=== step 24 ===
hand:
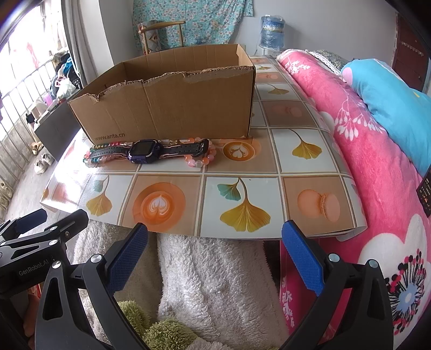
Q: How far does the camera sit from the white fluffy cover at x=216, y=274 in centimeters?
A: roughly 15.2cm
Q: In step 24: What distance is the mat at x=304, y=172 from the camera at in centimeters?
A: roughly 19.9cm
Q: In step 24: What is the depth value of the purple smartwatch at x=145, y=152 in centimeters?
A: roughly 22.4cm
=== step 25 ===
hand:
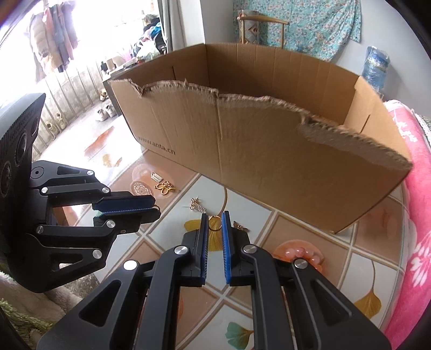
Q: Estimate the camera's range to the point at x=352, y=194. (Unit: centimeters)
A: roughly 9.0cm
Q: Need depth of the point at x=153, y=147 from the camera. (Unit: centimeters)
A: roughly 21.6cm
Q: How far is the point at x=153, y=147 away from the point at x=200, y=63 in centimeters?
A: roughly 20.4cm
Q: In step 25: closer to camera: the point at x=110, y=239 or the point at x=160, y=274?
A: the point at x=160, y=274
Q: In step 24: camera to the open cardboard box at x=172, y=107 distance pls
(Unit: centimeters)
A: roughly 20.5cm
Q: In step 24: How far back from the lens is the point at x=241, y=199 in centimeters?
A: roughly 18.7cm
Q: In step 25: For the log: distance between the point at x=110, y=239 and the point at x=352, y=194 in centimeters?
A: roughly 18.1cm
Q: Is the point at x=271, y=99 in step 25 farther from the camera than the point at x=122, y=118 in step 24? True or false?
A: false
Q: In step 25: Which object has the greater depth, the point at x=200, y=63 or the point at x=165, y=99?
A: the point at x=200, y=63
